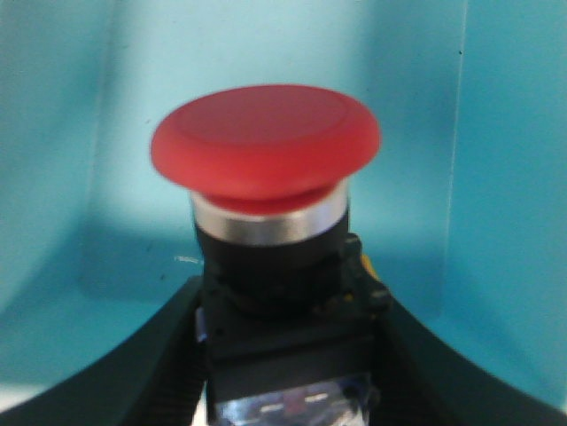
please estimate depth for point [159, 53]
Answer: 26.9cm
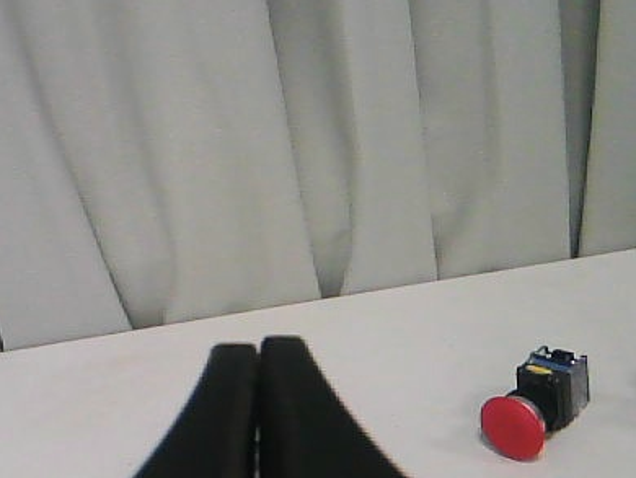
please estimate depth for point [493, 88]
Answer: 64.2cm
